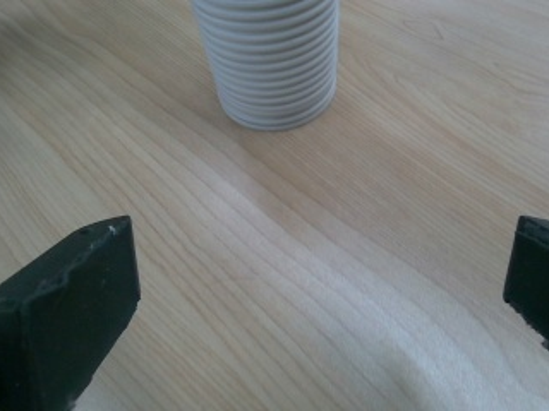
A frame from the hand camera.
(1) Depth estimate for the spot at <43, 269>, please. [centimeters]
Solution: 6.5 centimeters.
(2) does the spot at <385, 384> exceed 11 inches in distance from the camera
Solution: No
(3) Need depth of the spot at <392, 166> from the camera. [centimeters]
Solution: Around 19.2 centimeters.
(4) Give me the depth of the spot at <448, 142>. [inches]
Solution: That's 7.7 inches.
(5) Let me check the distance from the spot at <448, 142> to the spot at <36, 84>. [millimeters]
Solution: 271 millimeters
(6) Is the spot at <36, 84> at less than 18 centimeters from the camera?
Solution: No
